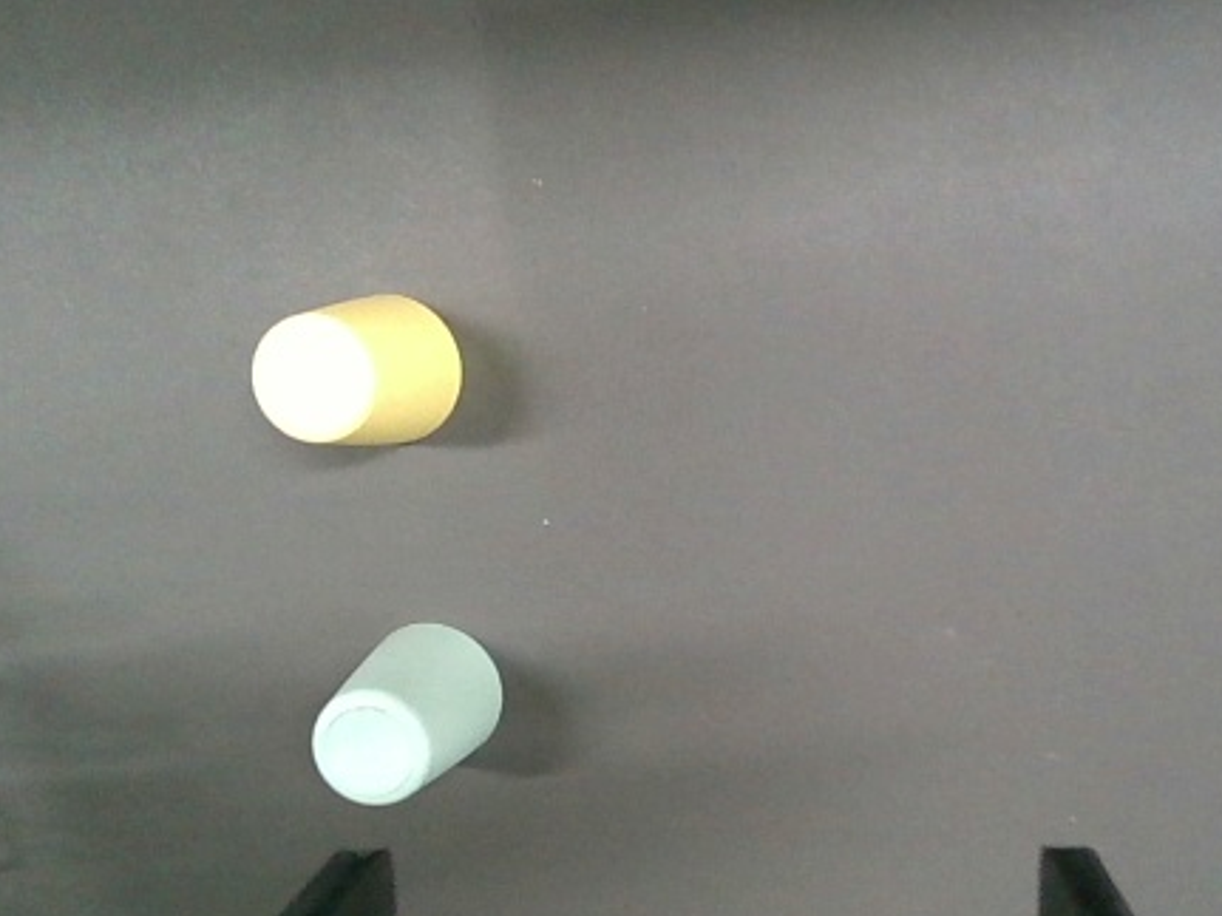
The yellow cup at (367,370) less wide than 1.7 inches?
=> No
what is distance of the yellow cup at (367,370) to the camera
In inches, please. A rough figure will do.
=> 19 inches
